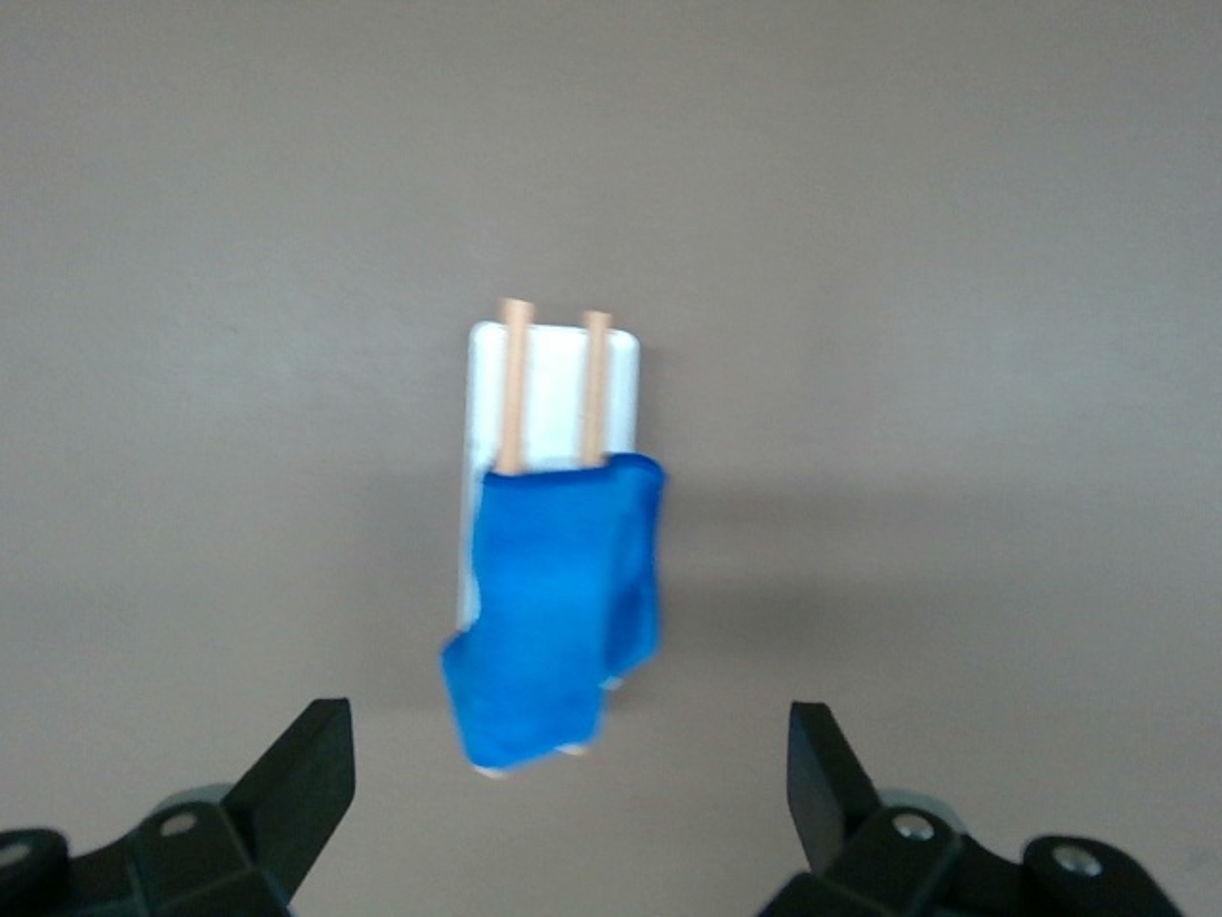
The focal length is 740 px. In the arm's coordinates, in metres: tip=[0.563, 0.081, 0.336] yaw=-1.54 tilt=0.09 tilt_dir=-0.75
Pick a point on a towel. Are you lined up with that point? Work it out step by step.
Towel: at (560, 602)
Going straight down, the gripper lands at: (571, 576)
Offset right in the picture: about -0.005 m
Offset up in the picture: about -0.014 m
Picture right, in the arm's axes = (cos(yaw), sin(yaw)) = (cos(-1.54), sin(-1.54)) = (0.031, -1.000)
Picture up, in the arm's axes = (-sin(yaw), cos(yaw)) = (1.000, 0.031)
Move = offset right * picture right + offset up * picture up = -0.005 * (0.031, -1.000) + (-0.014) * (1.000, 0.031) = (-0.014, 0.005) m
Target = tip + move = (0.563, 0.081) + (-0.014, 0.005) = (0.549, 0.086) m
Distance to move = sqrt((-0.014)^2 + 0.005^2) = 0.015 m
Lined up (within 0.02 m)? 0.015 < 0.02, so yes
